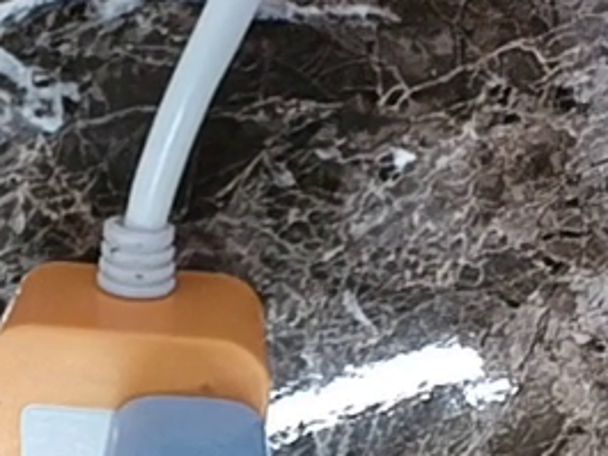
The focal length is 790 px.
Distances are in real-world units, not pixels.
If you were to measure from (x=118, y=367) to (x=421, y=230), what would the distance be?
0.065m

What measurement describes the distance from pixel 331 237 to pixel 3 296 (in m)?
0.066

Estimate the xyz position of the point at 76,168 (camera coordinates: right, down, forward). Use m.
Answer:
(-0.042, -0.011, 0.142)

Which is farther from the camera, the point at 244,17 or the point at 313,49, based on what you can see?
the point at 313,49

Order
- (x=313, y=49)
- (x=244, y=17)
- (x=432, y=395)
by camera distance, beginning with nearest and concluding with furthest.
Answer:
(x=244, y=17) → (x=313, y=49) → (x=432, y=395)

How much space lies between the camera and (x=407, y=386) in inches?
6.36

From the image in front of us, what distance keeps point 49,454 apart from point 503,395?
95 mm

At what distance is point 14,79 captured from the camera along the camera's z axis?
136mm

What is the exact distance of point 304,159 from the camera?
0.146 metres

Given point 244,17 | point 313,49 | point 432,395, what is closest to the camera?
point 244,17

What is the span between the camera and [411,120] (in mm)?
146

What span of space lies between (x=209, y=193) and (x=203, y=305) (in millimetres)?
25

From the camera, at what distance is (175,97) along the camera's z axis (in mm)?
123

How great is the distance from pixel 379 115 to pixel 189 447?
71mm

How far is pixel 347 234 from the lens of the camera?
0.494 feet

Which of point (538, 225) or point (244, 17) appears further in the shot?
point (538, 225)

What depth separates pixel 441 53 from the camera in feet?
0.468

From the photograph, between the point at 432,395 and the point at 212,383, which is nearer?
the point at 212,383

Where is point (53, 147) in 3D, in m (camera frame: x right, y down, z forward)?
(-0.046, -0.015, 0.140)

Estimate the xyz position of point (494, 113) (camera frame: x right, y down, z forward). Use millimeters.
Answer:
(37, -22, 147)

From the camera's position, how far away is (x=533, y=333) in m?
0.161

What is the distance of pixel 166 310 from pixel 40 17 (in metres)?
0.058

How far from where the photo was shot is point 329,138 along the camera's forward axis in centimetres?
14.5
